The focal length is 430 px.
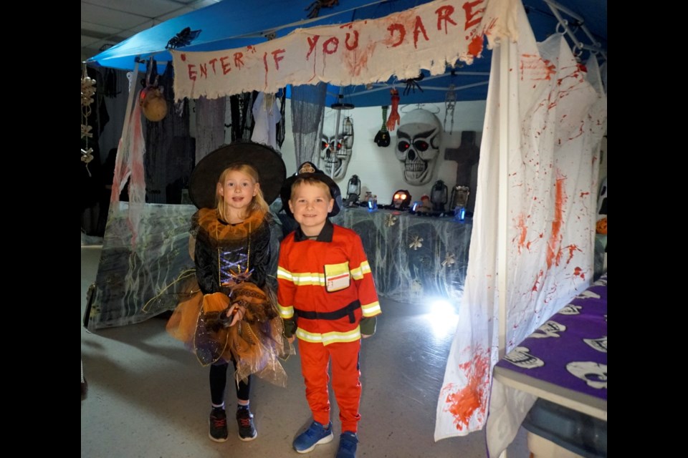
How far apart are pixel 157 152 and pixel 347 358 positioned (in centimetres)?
301

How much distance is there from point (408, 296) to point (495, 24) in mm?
3103

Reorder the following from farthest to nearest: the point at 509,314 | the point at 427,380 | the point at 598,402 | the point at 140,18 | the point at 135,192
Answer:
the point at 140,18
the point at 135,192
the point at 427,380
the point at 509,314
the point at 598,402

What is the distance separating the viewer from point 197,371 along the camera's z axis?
285 centimetres

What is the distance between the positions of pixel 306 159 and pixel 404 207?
1.66 m

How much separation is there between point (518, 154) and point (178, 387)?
235 centimetres

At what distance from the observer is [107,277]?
351 centimetres

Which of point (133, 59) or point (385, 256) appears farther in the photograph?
point (385, 256)

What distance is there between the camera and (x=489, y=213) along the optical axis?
6.37 feet

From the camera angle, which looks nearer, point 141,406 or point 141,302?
point 141,406

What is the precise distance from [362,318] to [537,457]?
0.90 meters

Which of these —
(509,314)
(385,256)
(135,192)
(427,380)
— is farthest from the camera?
(385,256)

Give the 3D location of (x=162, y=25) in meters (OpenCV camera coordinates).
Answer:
(-1.65, -1.85, 3.86)

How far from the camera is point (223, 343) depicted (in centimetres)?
201

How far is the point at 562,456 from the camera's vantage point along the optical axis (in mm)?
1296

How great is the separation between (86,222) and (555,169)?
707 cm

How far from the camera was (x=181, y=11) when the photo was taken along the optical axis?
211 inches

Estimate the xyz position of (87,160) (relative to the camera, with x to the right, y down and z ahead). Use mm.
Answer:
(-1995, -533, 3316)

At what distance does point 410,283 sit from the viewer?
14.4 feet

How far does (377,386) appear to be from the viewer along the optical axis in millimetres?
2713

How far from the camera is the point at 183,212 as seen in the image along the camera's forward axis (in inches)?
149

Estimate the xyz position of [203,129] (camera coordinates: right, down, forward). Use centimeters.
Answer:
(-123, -88, 375)

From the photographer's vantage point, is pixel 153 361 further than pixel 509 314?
Yes
